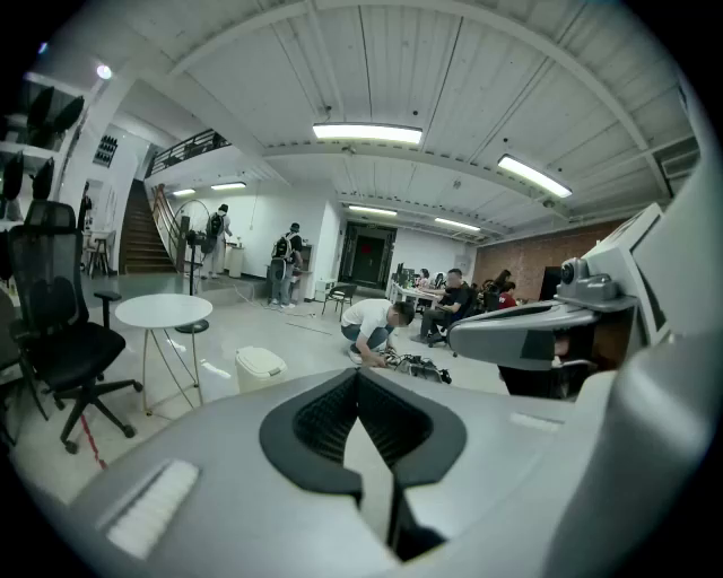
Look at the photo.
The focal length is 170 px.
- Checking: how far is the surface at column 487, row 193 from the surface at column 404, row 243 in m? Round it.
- 2.7 meters
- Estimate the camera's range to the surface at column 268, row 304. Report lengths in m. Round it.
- 3.1 meters
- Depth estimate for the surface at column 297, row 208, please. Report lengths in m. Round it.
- 3.7 meters
